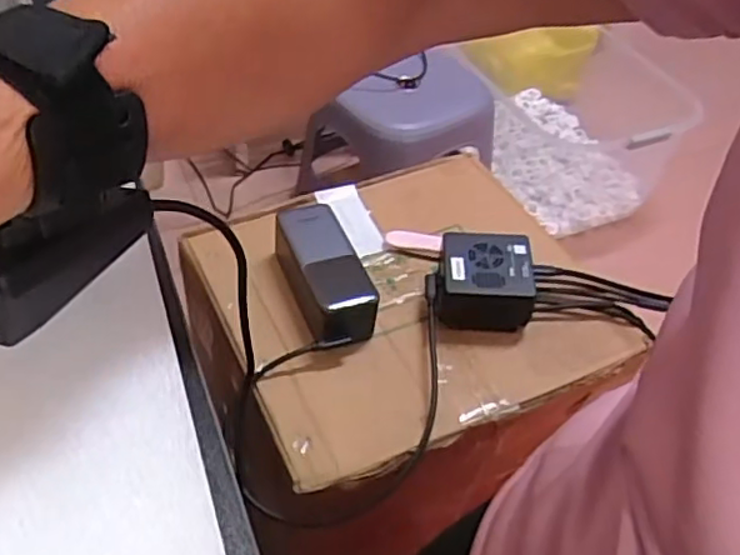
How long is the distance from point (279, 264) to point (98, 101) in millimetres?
480

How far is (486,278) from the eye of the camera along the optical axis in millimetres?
612

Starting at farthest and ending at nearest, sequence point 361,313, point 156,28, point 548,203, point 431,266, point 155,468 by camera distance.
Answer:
1. point 548,203
2. point 431,266
3. point 361,313
4. point 155,468
5. point 156,28

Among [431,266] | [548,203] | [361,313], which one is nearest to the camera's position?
[361,313]

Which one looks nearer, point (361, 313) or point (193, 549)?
point (193, 549)

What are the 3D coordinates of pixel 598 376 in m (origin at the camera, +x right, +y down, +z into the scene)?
(0.191, 0.083, 0.610)

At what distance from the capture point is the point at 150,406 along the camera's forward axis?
236 mm

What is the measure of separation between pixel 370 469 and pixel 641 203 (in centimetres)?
114.9

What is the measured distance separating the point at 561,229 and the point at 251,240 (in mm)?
918

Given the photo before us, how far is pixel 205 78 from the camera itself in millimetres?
213

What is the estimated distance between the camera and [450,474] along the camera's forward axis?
2.008 ft

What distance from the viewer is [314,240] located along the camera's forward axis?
62.9 centimetres

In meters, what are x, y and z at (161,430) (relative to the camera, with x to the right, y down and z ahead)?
(-0.069, 0.050, 0.231)

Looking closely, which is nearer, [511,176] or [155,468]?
[155,468]

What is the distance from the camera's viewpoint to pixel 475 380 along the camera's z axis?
60.0 cm

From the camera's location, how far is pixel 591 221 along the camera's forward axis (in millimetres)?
1470

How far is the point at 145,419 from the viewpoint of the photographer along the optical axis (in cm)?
23.3

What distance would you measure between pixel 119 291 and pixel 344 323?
0.332 meters

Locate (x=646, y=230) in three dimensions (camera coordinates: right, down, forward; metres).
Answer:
(0.554, -0.094, 1.465)

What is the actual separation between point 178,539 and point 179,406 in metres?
0.045

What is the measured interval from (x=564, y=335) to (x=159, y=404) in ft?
1.541

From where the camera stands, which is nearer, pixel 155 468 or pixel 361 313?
pixel 155 468

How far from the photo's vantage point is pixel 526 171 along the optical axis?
1528 mm
